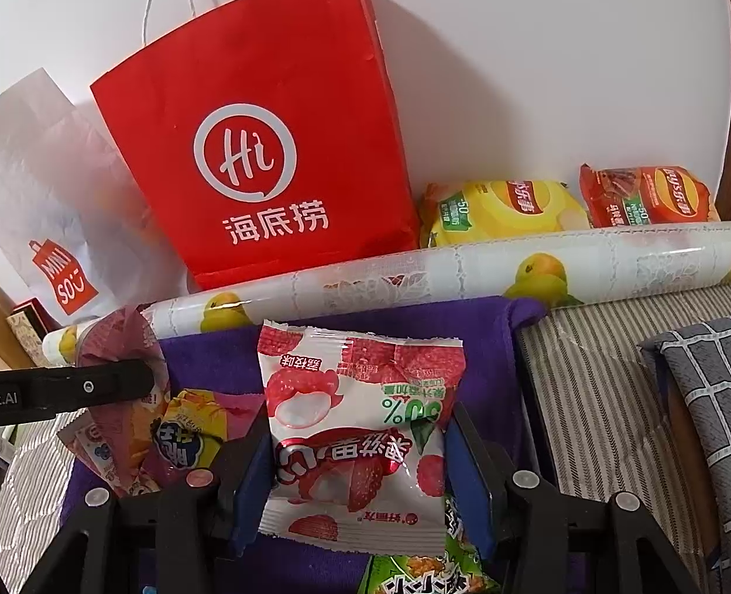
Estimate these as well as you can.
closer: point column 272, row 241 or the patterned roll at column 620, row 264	the patterned roll at column 620, row 264
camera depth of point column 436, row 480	9.4 cm
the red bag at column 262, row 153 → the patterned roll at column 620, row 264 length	28.2 cm
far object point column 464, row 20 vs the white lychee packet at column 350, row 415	point column 464, row 20
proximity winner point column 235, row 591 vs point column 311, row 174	point column 235, row 591
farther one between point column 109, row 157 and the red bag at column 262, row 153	point column 109, row 157
